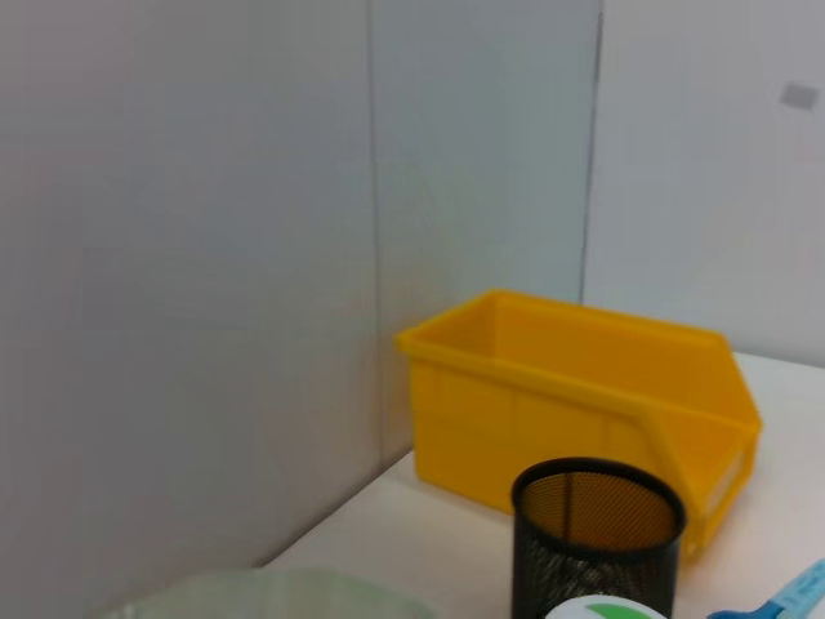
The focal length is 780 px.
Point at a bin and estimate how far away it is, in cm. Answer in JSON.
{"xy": [580, 399], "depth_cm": 47.7}
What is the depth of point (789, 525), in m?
0.55
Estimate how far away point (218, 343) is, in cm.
44.7
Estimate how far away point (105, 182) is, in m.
0.37
